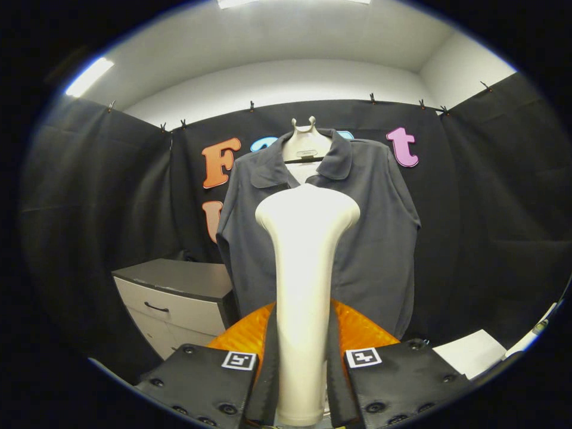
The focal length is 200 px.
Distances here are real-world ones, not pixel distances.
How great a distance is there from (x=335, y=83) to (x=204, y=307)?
6.068 ft

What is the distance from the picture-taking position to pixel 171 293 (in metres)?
0.469

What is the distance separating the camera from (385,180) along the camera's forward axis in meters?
0.403

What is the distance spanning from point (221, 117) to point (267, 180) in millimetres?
1169

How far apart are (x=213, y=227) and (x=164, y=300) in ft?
2.645

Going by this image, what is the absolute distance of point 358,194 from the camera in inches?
16.28

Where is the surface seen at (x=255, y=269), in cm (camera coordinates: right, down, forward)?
(-7.5, 15.0, 44.6)

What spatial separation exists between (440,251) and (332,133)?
1036 mm

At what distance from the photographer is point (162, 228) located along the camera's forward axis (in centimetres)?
116.7

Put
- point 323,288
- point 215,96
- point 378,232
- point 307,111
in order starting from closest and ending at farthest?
point 323,288, point 378,232, point 307,111, point 215,96

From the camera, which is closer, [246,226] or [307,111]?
[246,226]

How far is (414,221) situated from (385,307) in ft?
0.771

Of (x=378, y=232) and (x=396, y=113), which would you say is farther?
(x=396, y=113)

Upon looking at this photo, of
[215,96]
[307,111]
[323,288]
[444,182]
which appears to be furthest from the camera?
[215,96]

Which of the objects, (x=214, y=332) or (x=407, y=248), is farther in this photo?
(x=214, y=332)

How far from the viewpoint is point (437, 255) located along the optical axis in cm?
88.5

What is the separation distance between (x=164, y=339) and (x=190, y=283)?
1.247ft

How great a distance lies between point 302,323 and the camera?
9.6 centimetres

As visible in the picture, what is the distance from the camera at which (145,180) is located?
105.6 centimetres

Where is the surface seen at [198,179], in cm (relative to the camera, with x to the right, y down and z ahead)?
(-61.4, -28.2, 125.7)

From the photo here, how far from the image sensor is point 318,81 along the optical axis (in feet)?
4.122

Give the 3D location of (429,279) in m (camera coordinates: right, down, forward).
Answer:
(0.867, 0.451, 0.886)

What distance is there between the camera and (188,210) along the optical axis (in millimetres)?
1284
